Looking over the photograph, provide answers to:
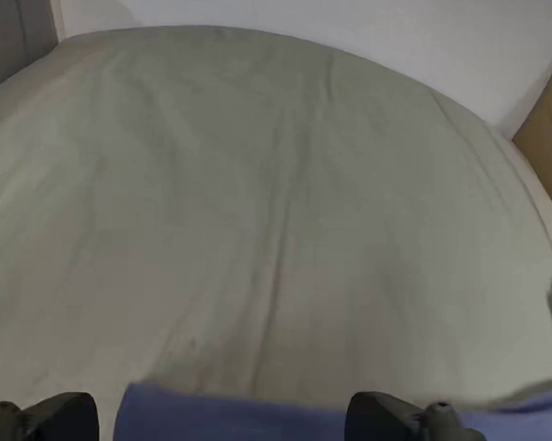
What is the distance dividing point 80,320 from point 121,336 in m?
0.026

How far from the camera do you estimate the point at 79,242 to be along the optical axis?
13.9 cm

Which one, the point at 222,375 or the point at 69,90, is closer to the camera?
the point at 222,375

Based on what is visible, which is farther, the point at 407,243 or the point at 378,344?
the point at 407,243

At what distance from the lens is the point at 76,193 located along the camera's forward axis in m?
0.163

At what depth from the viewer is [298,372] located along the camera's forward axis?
124 mm

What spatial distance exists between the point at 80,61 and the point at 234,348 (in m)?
0.535

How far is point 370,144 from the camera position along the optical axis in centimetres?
29.7

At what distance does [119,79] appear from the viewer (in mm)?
302

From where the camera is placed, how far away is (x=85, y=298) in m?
0.118

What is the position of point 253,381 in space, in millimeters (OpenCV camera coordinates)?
(-8, 76, 115)

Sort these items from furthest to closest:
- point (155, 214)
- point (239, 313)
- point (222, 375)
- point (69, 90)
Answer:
point (69, 90), point (155, 214), point (239, 313), point (222, 375)

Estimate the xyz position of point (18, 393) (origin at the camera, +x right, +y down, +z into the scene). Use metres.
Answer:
(-0.126, 0.081, 0.073)

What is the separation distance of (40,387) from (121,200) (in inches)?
5.09

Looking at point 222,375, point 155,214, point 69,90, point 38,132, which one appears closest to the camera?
point 222,375

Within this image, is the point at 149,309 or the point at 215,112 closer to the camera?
the point at 149,309

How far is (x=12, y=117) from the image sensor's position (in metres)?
0.224

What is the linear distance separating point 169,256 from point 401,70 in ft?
2.716

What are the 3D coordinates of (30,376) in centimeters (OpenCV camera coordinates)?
(-12.1, 7.4, 8.1)

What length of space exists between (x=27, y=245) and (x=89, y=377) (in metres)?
0.102

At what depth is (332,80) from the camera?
0.425 meters

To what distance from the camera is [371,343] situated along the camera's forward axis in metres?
0.144

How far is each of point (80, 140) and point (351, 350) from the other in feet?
0.900
